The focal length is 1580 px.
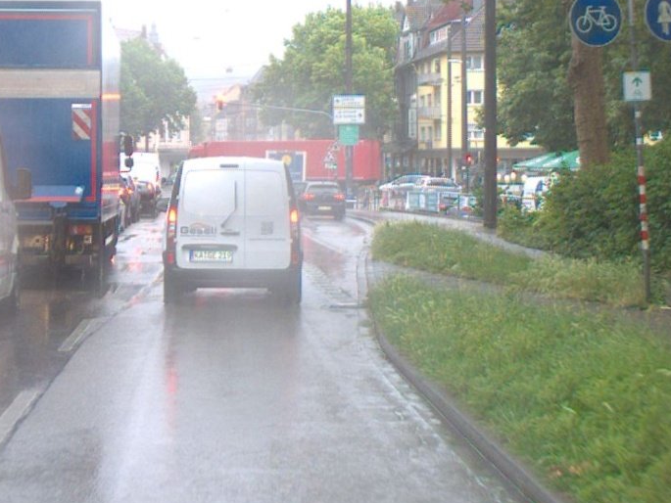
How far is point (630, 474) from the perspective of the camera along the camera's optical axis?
24.5 ft

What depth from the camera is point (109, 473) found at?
2199cm

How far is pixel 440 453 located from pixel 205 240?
10450 millimetres

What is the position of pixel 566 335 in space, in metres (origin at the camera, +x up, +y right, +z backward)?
(-0.58, 1.68, -11.67)

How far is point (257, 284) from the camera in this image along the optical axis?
759 inches

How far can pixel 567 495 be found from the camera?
24.9 feet

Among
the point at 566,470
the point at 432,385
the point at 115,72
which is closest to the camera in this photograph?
the point at 566,470

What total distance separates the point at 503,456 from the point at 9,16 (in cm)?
1459

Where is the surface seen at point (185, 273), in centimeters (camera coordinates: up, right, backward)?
(-25, -182, -1907)

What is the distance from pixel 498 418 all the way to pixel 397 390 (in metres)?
2.27

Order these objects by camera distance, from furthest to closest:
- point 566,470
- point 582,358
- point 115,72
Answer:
point 115,72
point 582,358
point 566,470

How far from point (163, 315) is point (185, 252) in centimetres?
324

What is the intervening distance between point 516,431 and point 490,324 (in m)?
3.37

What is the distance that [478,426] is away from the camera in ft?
32.5

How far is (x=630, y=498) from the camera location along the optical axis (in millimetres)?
7060

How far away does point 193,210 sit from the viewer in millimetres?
19154

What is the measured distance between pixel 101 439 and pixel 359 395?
11.3 metres

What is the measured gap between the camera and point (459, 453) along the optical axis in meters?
9.21

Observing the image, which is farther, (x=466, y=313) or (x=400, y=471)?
(x=466, y=313)

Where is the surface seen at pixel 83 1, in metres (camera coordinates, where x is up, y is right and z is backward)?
(3.34, -3.52, -21.89)

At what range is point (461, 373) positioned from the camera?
11.0m

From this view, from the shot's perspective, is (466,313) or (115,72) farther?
(115,72)
